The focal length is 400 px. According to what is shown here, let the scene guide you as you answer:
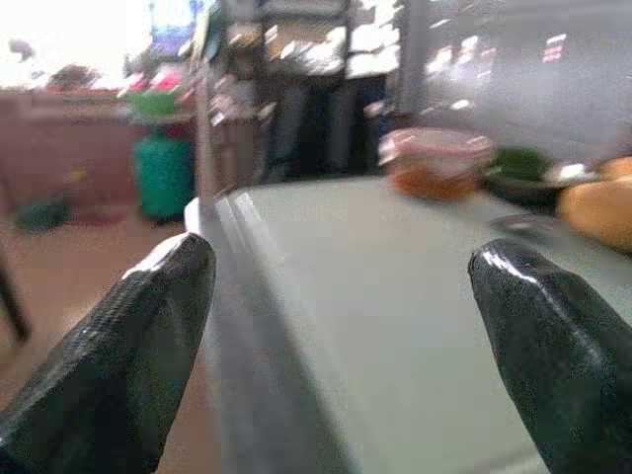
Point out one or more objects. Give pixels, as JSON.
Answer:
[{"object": "board", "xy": [395, 316]}, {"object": "dark dish", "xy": [518, 168]}]

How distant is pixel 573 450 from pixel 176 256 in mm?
81

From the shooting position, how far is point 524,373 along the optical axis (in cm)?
7.6

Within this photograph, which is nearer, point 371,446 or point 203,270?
point 203,270

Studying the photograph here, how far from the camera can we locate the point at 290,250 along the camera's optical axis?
0.29 metres

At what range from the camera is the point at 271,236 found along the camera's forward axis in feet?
1.04

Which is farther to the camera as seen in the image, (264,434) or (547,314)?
(264,434)

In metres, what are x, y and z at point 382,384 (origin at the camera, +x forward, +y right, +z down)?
(0.178, 0.030, 0.069)

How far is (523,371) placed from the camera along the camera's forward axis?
7.6cm

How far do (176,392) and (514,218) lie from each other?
13.46 inches

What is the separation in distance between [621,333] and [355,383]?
131 mm

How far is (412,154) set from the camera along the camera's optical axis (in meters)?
0.39

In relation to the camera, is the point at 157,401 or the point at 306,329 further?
the point at 306,329

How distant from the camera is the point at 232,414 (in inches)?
7.12

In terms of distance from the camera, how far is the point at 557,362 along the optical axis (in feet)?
0.22

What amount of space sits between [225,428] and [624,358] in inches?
6.31

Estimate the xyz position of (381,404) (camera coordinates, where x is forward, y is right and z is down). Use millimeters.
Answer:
(168, 28, 73)

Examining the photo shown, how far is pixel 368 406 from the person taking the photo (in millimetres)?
167
